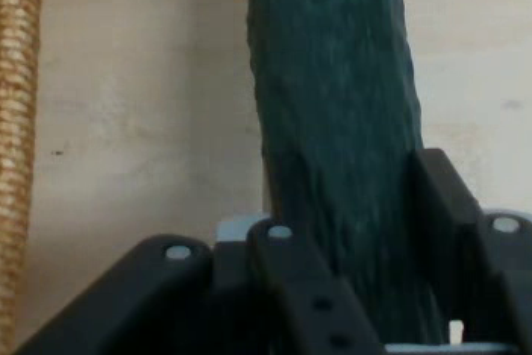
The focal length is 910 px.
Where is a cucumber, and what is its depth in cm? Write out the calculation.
Position in the image: (338, 111)
Edges: (251, 52), (404, 33)
Apparent size = sqrt((404 - 251)**2 + (52 - 33)**2) = 154 px
Actual size ~ 3.4 cm
Depth = focal length * actual size / apparent size = 910 * 3.4 / 154 = 20.1 cm
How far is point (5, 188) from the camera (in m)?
0.210
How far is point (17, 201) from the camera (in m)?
0.211
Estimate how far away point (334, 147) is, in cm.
18.4
